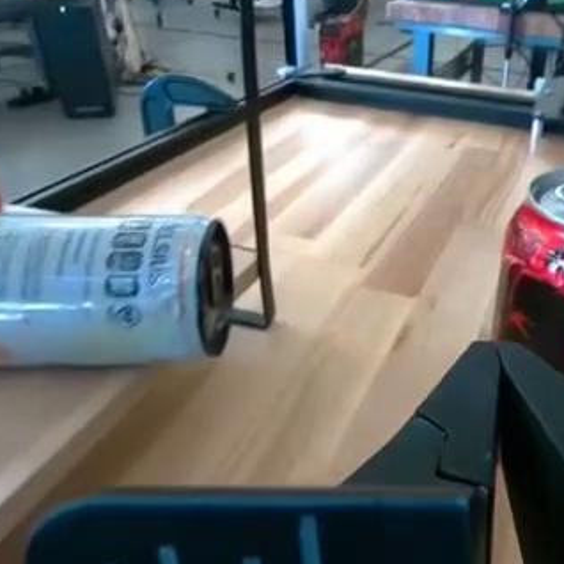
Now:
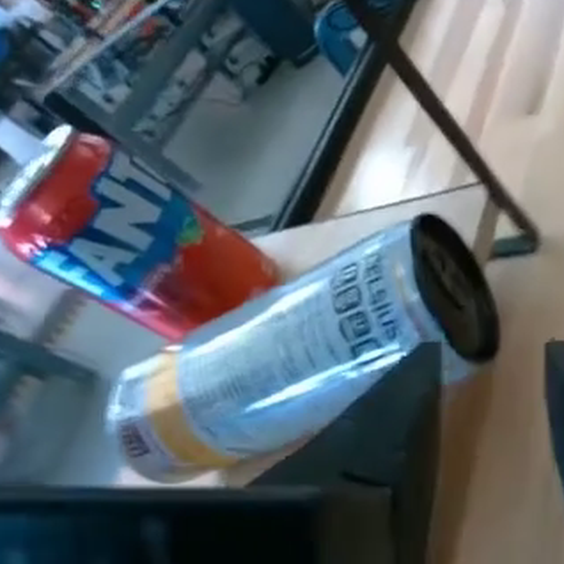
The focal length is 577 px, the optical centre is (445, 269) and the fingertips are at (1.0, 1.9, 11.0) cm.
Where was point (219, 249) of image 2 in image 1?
out of view
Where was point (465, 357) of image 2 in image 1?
[202, 334]
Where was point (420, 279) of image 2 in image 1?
[200, 258]
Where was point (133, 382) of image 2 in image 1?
out of view
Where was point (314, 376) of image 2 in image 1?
[56, 281]
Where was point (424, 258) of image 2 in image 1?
[205, 250]
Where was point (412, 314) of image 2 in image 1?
[181, 276]
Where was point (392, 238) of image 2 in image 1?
[189, 221]
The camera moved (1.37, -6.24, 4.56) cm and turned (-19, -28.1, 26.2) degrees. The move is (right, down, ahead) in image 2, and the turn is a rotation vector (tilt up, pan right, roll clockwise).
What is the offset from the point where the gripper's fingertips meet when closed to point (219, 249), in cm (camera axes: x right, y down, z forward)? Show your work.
Match in image 1: out of view, so can't triangulate
Depth ≈ 28.6 cm
Right of the camera = (x − centre x) × depth / focal length = (219 − 445) × 28.6 / 577 = -11.2 cm
Down from the camera = (y − centre y) × depth / focal length = (249 − 269) × 28.6 / 577 = -1.0 cm
From the fingertips = (right, down, depth) − fingertips = (-11.2, -1.0, 28.6) − (1.0, 1.9, 11.0) = (-12.2, -2.9, 17.6) cm
Between the fingers? no
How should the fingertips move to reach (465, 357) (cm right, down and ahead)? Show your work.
Match in image 1: (202, 334)
Lens distortion: small
Corrected for the turn = (202, 334) rotated by (19, 28.1, -26.2) degrees = (498, 177)
Disparity in y = 177 − 357 = -180 px
Pixels from centre = 177 − 269 = -92 px
Depth = (focal length × move down − pixels from centre × move ahead) / disparity = (577 × (-6.24) − (-92) × 4.56) / (-180) = (-3600.48 − (-419.52)) / (-180) = -3180.96 / (-180) = 17.7 cm
Right of the camera = (x − centre x) × depth / focal length = (465 − 445) × 17.7 / 577 = 0.6 cm
Down from the camera = (y − centre y) × depth / focal length = (357 − 269) × 17.7 / 577 = 2.7 cm
From the fingertips = (right, down, depth) − fingertips = (0.6, 2.7, 17.7) − (1.0, 1.9, 11.0) = (-0.4, 0.8, 6.7) cm
Between the fingers? no
